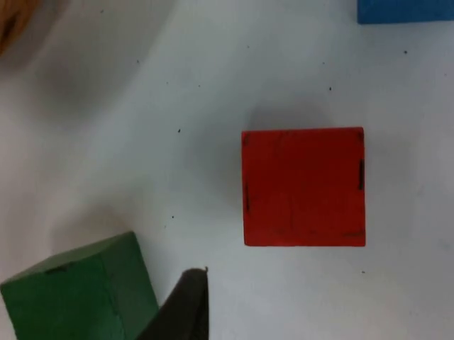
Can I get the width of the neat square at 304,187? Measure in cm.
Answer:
4.9
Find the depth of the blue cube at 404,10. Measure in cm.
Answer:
19.7
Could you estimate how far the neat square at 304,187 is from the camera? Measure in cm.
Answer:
17.8
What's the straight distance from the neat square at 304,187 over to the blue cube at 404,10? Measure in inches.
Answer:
3.7
